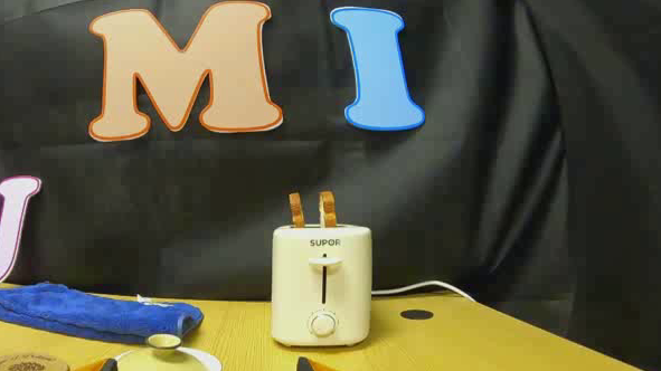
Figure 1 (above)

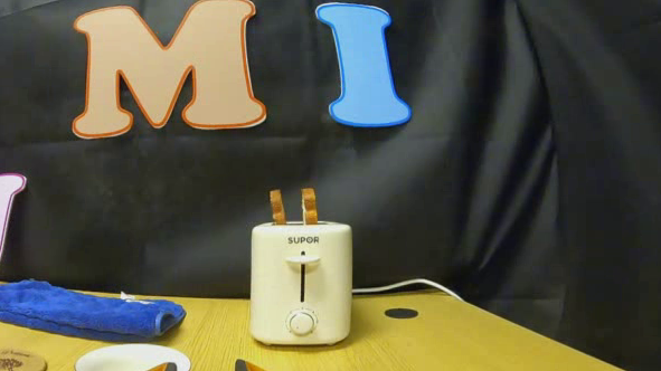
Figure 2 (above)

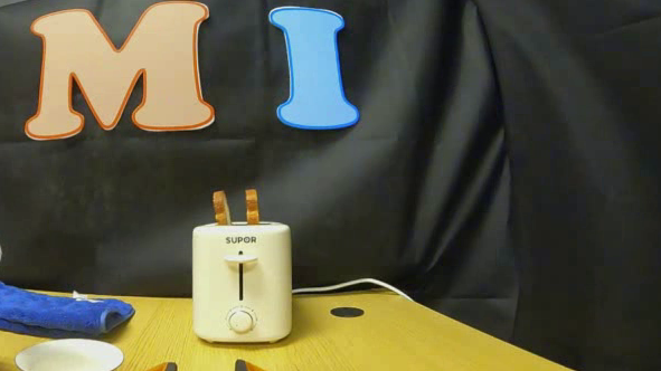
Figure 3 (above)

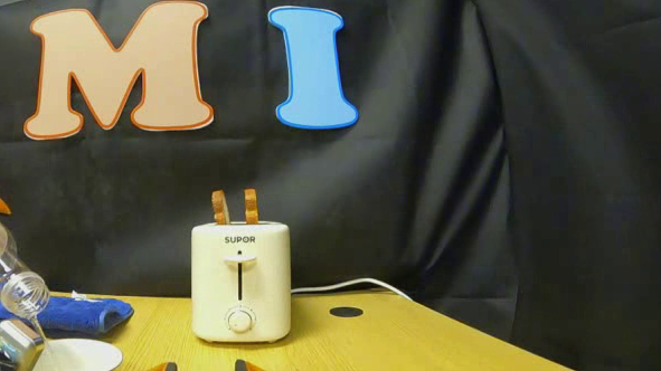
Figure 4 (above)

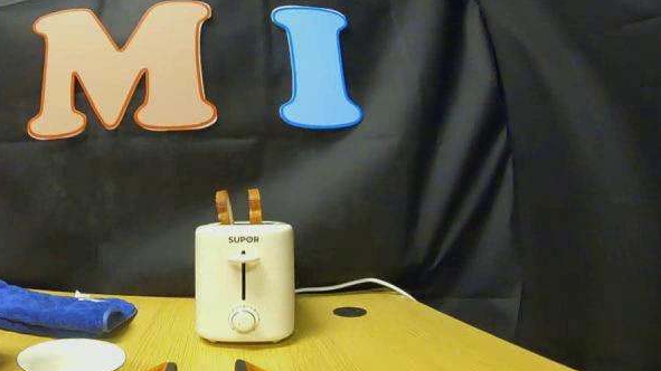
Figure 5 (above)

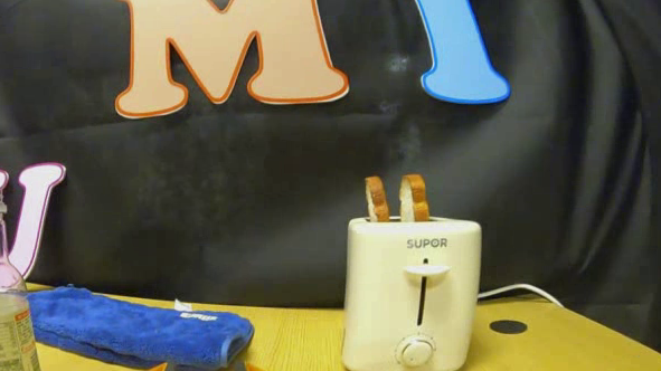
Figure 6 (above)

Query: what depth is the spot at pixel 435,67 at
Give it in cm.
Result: 56.7
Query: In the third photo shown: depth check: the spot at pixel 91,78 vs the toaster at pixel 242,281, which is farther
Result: spot at pixel 91,78
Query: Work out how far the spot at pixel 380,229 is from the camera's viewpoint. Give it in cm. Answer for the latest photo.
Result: 32.4
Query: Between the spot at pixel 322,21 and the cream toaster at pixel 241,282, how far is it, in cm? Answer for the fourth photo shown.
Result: 64.9
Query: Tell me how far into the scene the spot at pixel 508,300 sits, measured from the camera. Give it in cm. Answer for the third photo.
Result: 65.0
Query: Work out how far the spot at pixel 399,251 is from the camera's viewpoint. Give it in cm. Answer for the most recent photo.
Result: 31.1
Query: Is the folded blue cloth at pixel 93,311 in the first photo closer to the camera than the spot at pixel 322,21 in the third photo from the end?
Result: Yes.
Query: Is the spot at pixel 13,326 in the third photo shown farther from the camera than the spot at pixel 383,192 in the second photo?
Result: No.
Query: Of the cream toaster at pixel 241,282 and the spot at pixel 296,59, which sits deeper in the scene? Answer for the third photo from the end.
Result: spot at pixel 296,59
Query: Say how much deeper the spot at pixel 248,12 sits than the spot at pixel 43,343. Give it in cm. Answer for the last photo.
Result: 28.3
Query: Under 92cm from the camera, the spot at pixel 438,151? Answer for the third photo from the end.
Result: Yes.
